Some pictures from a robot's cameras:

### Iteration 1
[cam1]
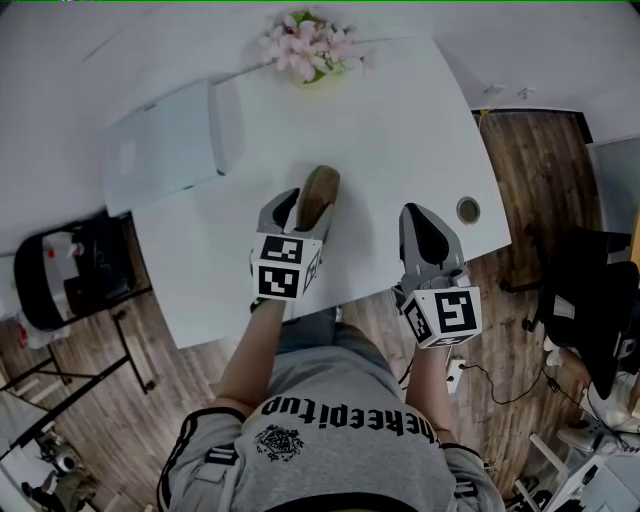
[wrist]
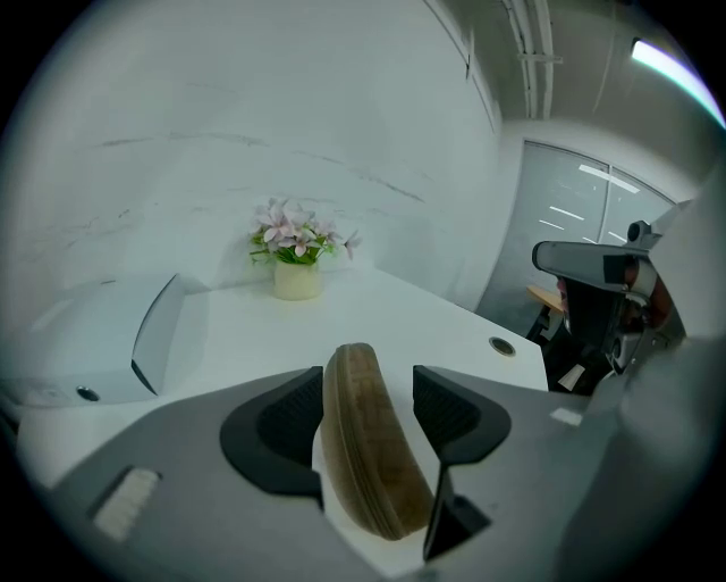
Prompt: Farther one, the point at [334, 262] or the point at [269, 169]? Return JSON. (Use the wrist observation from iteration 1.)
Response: {"value": "point at [334, 262]"}


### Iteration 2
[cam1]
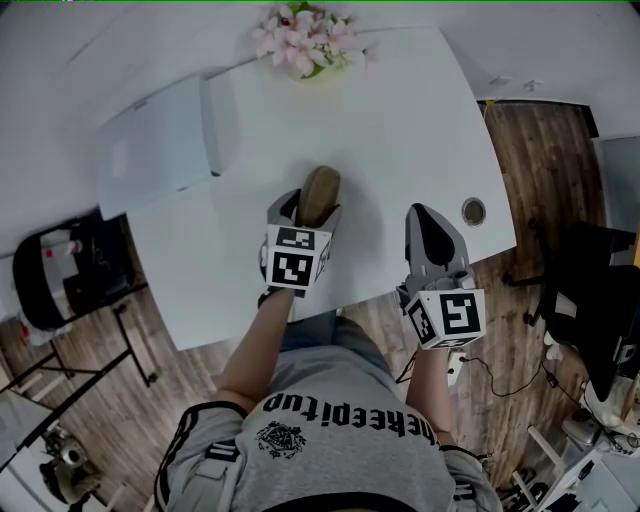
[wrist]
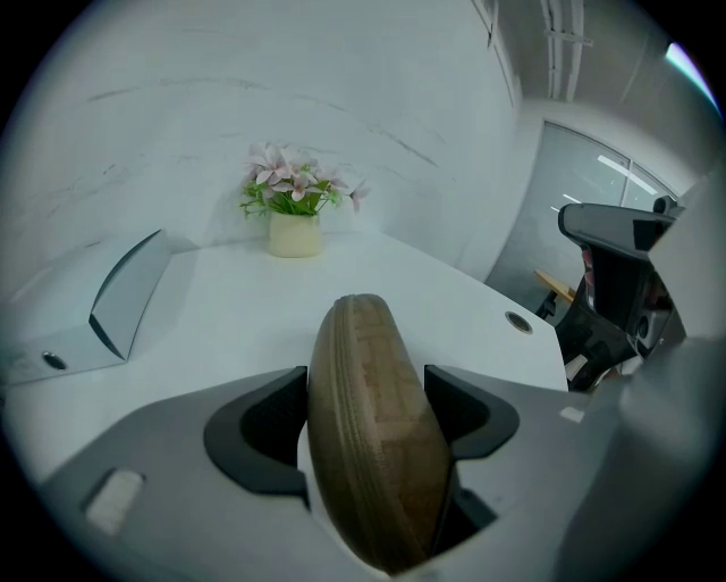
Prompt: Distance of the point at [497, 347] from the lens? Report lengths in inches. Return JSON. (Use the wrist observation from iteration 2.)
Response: {"value_in": 7.9}

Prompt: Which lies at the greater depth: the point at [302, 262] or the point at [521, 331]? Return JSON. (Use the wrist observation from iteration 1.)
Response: {"value": "point at [521, 331]"}

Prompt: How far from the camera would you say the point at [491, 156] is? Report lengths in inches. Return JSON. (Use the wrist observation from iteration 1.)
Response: {"value_in": 46.8}

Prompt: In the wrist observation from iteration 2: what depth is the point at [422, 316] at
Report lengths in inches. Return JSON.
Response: {"value_in": 9.0}

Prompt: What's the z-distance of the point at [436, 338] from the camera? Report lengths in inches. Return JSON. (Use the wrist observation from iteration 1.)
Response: {"value_in": 11.9}

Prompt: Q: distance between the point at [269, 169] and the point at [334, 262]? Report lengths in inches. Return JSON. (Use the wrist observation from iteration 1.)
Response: {"value_in": 11.8}

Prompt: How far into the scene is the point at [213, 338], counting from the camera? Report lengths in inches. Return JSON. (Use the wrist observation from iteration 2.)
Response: {"value_in": 5.2}

